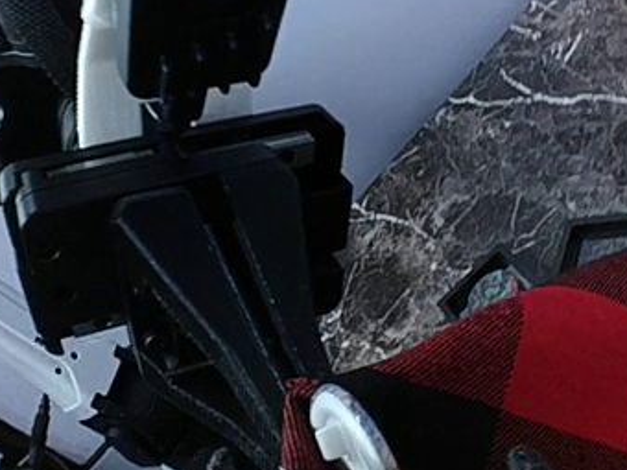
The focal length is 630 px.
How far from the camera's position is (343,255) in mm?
649

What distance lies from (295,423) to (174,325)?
0.185ft

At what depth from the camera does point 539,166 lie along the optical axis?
51.2 centimetres

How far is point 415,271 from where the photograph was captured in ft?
1.801

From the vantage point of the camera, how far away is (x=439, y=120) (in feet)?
2.225

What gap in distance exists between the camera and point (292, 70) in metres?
0.677

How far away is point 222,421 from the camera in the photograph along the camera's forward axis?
0.155 meters

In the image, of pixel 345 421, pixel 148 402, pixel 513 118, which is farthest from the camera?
pixel 513 118

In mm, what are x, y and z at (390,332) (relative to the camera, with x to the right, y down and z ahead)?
(63, 83, 525)

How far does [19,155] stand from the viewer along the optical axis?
24.4cm

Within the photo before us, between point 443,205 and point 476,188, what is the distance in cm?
3.7

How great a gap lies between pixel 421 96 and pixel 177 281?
63.9 centimetres

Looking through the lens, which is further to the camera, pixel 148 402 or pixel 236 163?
pixel 148 402

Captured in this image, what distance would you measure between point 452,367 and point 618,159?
397 mm

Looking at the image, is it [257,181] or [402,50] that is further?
[402,50]

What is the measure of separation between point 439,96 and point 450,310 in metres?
0.362

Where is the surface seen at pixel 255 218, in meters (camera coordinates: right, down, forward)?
(-0.014, -0.004, 0.154)

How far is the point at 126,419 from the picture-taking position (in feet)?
1.533

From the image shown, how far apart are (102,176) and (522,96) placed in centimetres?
52.0

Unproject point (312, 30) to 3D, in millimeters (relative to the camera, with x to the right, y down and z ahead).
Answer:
(-3, -225, 670)

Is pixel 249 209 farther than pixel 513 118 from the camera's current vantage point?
No

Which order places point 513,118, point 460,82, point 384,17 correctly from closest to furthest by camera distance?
point 513,118 → point 384,17 → point 460,82

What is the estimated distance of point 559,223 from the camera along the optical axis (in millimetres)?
455
